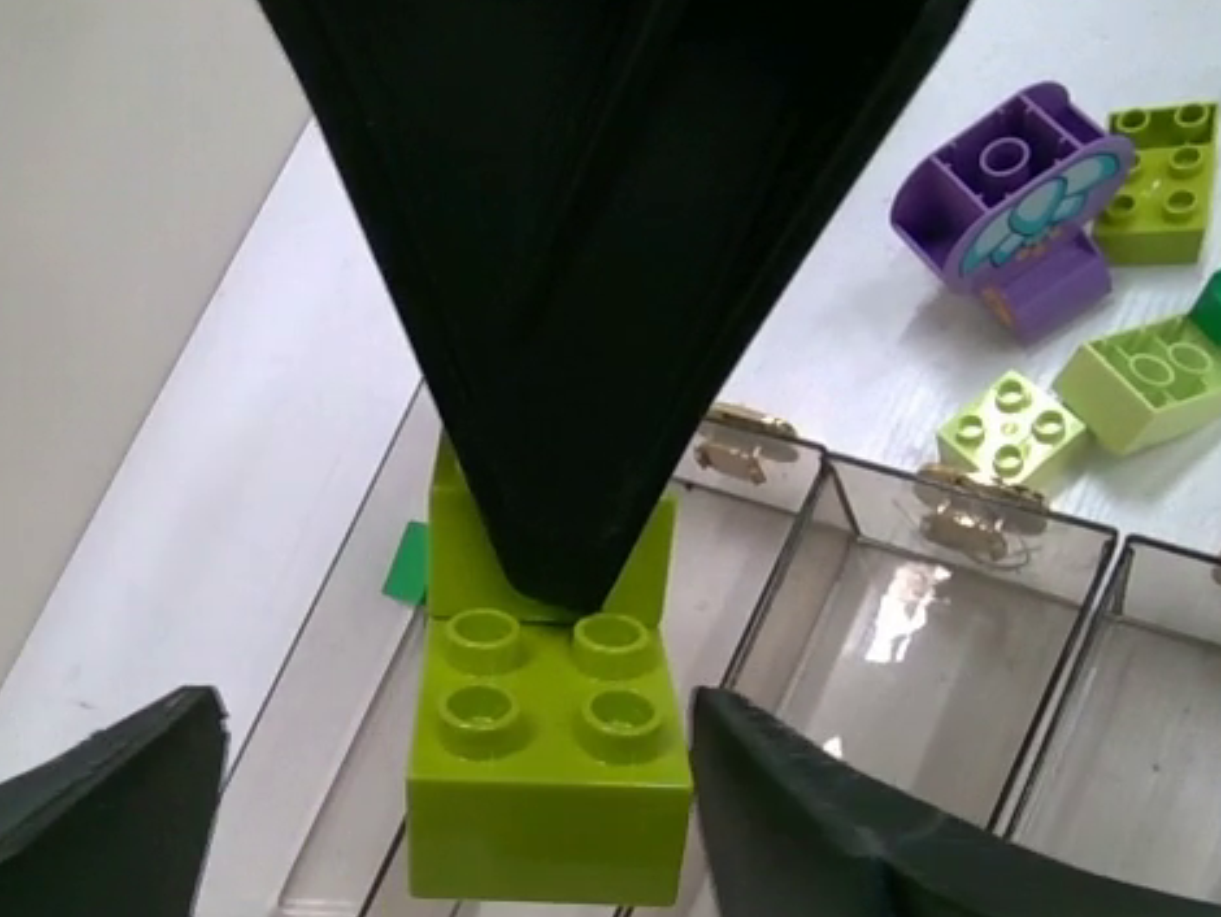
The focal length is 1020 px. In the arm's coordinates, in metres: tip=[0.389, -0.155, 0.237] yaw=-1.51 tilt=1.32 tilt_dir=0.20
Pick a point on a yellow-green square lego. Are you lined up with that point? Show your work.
Yellow-green square lego: pixel (546, 780)
Spot straight below the gripper: (794, 874)
Gap right in the image ≈ 0.029 m, after correcting for the viewing angle (in raw pixels, the point is left of the landing spot)
Gap up in the image ≈ -0.019 m, after correcting for the viewing angle (in raw pixels, the point is above the landing spot)
Image right, in the arm's axes = (cos(yaw), sin(yaw)) = (cos(-1.51), sin(-1.51)) = (0.061, -0.998)
Image up, in the arm's axes = (-sin(yaw), cos(yaw)) = (0.998, 0.061)
Move = gap right * image right + gap up * image up = 0.029 * (0.061, -0.998) + (-0.019) * (0.998, 0.061) = (-0.017, -0.030) m
Target = tip + move = (0.389, -0.155) + (-0.017, -0.030) = (0.372, -0.185) m
Distance to move = sqrt((-0.017)^2 + (-0.030)^2) = 0.034 m
Lined up (within 0.02 m)? 0.034 >= 0.02, so no
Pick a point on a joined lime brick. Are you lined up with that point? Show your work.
Joined lime brick: pixel (1141, 388)
Spot straight below the gripper: (794, 874)
Gap right in the image ≈ 0.124 m
Gap up in the image ≈ 0.130 m
Image right, in the arm's axes = (cos(yaw), sin(yaw)) = (cos(-1.51), sin(-1.51)) = (0.061, -0.998)
Image up, in the arm's axes = (-sin(yaw), cos(yaw)) = (0.998, 0.061)
Move = gap right * image right + gap up * image up = 0.124 * (0.061, -0.998) + 0.130 * (0.998, 0.061) = (0.137, -0.116) m
Target = tip + move = (0.389, -0.155) + (0.137, -0.116) = (0.526, -0.271) m
Distance to move = sqrt(0.137^2 + (-0.116)^2) = 0.180 m
Lined up (within 0.02 m)? 0.180 >= 0.02, so no
